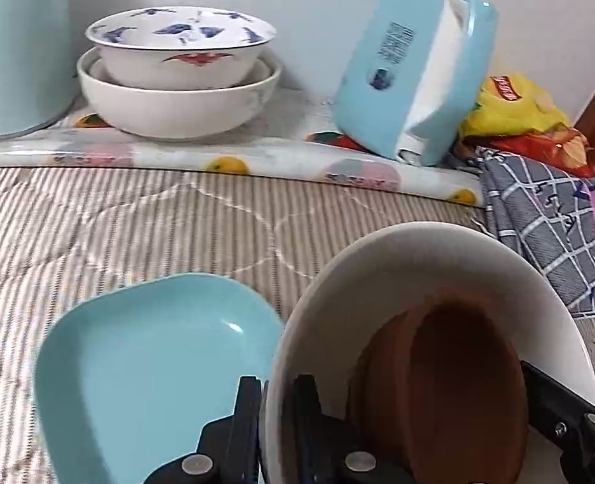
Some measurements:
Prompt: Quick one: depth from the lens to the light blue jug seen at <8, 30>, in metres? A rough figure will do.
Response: 0.24 m

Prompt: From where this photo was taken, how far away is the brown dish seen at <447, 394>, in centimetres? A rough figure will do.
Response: 12 cm

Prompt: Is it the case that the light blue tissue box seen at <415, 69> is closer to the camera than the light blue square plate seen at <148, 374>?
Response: No

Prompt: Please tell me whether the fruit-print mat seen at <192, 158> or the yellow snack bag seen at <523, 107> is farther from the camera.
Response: The yellow snack bag

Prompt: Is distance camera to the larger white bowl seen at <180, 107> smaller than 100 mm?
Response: No

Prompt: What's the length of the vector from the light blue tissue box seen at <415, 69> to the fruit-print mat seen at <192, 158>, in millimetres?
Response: 225 mm

